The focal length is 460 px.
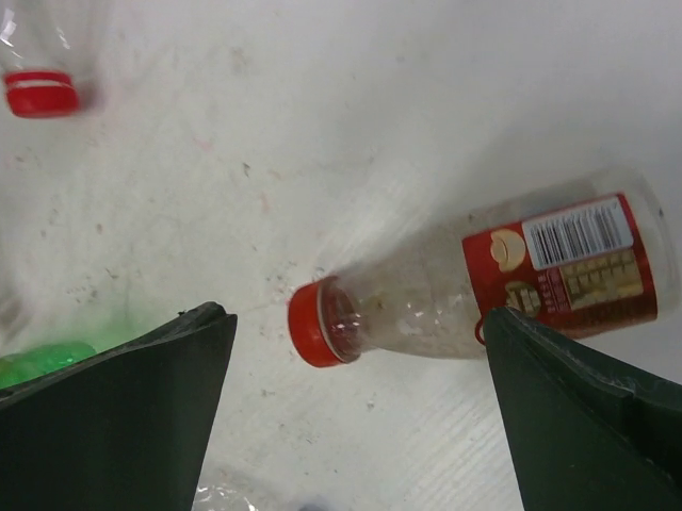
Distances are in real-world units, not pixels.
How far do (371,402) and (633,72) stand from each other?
7.54 inches

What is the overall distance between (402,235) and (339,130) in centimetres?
6.0

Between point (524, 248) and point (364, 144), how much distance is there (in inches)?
3.93

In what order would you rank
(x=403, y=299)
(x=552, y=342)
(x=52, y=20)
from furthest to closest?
1. (x=52, y=20)
2. (x=403, y=299)
3. (x=552, y=342)

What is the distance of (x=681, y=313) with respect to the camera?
0.605 feet

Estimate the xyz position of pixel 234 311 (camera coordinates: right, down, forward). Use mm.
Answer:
(-58, 31, 258)

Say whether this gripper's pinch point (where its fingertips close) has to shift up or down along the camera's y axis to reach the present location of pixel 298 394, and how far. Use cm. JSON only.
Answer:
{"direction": "down", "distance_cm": 5.7}

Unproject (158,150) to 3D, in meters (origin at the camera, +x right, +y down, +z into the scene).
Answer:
(-0.102, -0.059, 0.264)

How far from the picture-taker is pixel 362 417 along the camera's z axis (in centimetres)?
23.9

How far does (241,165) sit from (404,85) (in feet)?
0.309

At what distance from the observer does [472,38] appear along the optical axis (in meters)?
0.202

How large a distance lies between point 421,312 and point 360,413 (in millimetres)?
93

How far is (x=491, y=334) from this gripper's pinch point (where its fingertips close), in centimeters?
4.3

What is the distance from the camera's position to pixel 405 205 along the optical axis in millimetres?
220

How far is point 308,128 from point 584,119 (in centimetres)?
12.7

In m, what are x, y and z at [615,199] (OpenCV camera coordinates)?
(0.092, -0.019, 0.148)

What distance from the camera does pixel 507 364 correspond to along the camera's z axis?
0.407ft

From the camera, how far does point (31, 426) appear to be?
6.3cm

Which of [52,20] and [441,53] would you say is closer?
[441,53]

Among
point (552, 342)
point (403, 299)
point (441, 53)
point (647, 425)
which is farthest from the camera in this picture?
point (441, 53)

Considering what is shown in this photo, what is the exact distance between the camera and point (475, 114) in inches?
8.07

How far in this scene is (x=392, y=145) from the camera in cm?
21.9

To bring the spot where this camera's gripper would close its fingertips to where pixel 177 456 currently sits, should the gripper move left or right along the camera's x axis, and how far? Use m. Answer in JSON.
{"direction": "left", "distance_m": 0.044}

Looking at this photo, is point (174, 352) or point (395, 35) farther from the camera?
point (395, 35)

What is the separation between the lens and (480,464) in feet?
0.723

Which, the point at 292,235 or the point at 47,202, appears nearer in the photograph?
the point at 292,235

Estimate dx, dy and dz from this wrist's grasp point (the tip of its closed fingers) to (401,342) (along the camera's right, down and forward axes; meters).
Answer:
(0.019, 0.017, 0.035)
